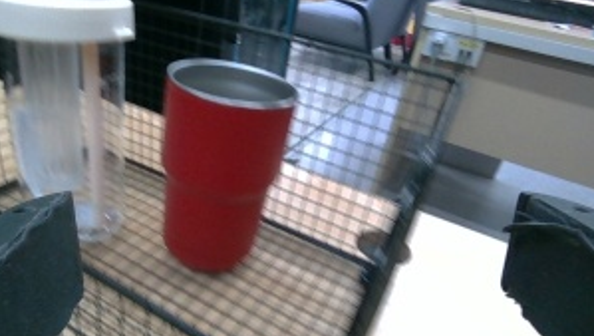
Q1. Can you tell how far the spot at pixel column 146, row 191 is from the camera? A rough figure will do. Tell me briefly.
A1. Close to 393 mm.

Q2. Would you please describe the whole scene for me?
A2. A red tumbler with a silver rim stands in a black wire basket, next to a clear container with a white lid. Dark gripper fingers are visible at the left and right edges. A chair and a desk-like piece of furniture can be seen in the background.

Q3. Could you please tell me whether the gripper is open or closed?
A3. It is open.

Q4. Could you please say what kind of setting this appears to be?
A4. It appears to be an indoor room with furniture and a shiny floor.

Q5. Is the gap between the camera and the cup at column 225, row 173 smaller than 200 mm? Write 1 for yes and 0 for no.
A5. 0

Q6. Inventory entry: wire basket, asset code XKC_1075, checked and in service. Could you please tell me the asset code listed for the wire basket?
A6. XKC_1075

Q7. Report the depth value at the spot at pixel column 451, row 259. A rough figure will do. Answer in a sentence.
A7. Its depth is about 394 mm.

